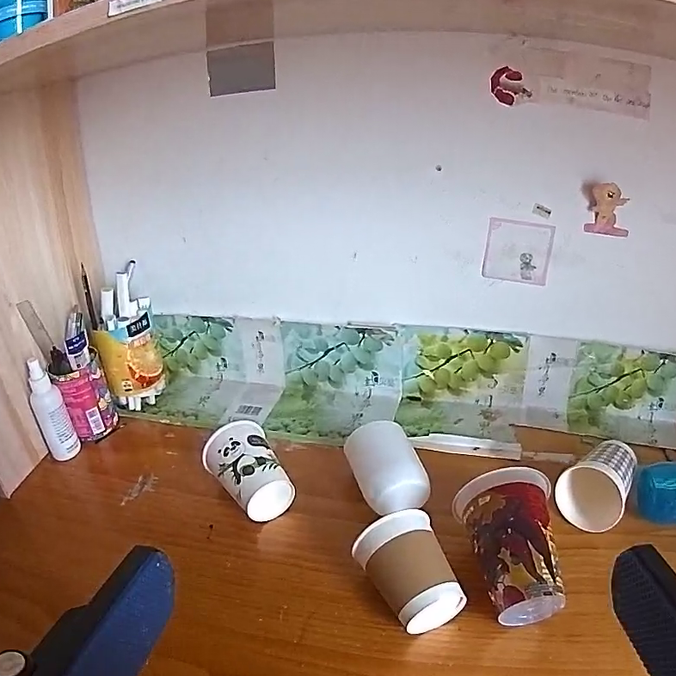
Before I do anything, I need to know how wide the brown cup located at <397, 551> is.

58 millimetres

